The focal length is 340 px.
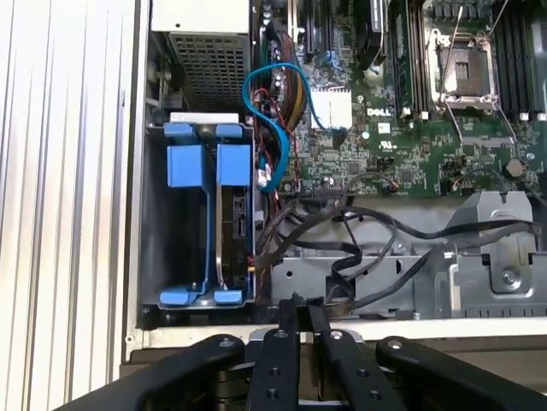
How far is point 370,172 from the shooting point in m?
0.357

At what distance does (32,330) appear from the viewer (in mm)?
331

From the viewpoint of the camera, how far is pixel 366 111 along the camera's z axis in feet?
1.210

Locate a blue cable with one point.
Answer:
(275, 128)

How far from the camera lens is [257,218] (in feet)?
0.863

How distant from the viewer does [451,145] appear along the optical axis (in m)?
0.373

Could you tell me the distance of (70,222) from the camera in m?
0.348

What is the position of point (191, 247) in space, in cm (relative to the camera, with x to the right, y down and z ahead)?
(-8.2, 3.8, 34.5)

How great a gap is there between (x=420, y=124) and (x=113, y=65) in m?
0.349

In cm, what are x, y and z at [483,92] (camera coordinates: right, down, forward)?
(23.7, -13.2, 37.8)

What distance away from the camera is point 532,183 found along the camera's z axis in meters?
0.372

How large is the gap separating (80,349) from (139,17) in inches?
12.06

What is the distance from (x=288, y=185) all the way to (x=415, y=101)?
16.5 cm

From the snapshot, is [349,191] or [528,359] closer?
[528,359]

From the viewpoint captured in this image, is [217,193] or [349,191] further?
[349,191]

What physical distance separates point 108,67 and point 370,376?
0.412 meters

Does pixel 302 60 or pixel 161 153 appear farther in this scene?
pixel 302 60

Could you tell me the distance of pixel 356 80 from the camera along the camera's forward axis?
371 mm
